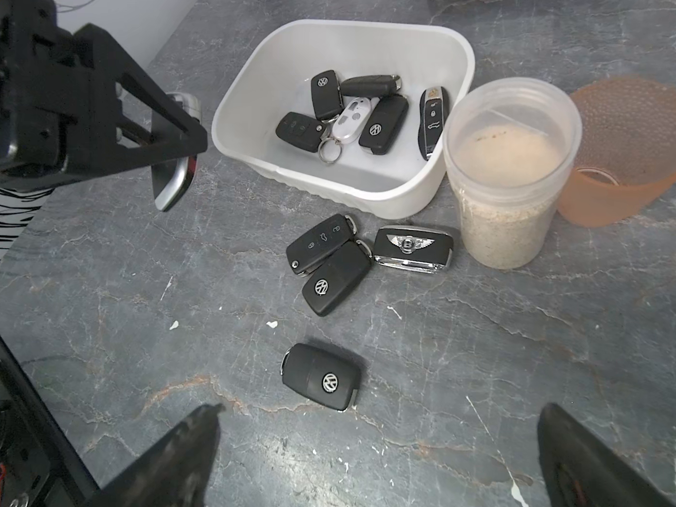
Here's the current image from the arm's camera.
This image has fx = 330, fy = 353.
### In the wrist camera image, does the black car key at (318, 375) need to be moved right or left to be at the Bentley key at (435, 99)?
Right.

### The black car key at (318, 375) doesn't move. Which way, right or left, does the translucent cup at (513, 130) need to travel in the image to reach it?
Left.

### Which direction in the image, down or up, should the translucent cup be moved toward the black car key at (318, 375)?
Down.

### If the gripper picked up the translucent cup, would it bring it closer to the camera or farther from the camera to place it at the black VW key at (386, 120)?
Farther.

### Given that the translucent cup won't move, must the black VW key at (386, 120) go left or right to reach it?
Right.

### Looking at the frame, which way is the Bentley key at (435, 99) from the black car key at (318, 375), up or down?
Up.

### On screen, must the black VW key at (386, 120) move down or up to reach the black car key at (318, 375)?
Down.

